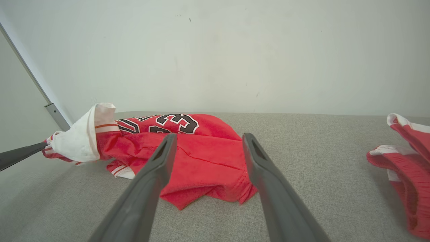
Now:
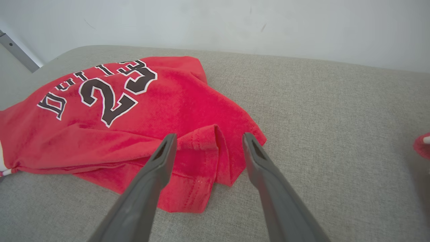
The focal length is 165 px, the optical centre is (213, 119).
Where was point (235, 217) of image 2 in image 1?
[245, 219]
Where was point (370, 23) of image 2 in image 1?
[336, 85]
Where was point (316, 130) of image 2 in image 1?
[300, 158]
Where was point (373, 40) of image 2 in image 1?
[343, 97]
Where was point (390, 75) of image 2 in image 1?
[355, 119]
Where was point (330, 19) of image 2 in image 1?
[306, 86]
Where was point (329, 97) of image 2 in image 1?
[308, 136]
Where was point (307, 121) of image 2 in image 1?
[293, 152]
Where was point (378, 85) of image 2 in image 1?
[346, 126]
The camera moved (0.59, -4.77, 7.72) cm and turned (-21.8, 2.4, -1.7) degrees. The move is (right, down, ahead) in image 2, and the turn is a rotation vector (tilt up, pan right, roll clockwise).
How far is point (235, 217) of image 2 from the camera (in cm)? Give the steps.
In image 1: (245, 219)
Lens distortion: small
With the camera's turn undone = (245, 219) rotated by (21.8, -2.4, 1.7) degrees = (232, 147)
Shift in y = 147 − 217 = -70 px
Pixels from centre = 147 − 119 = 28 px
Depth = (focal length × move down − pixels from centre × move ahead) / shift = (165 × (-4.77) − 28 × 7.72) / (-70) = (-787.05 − 216.16) / (-70) = -1003.21 / (-70) = 14.3 cm
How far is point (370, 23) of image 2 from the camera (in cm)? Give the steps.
In image 1: (336, 85)
Lens distortion: too large to triangulate
Estimated depth ≈ 31.3 cm
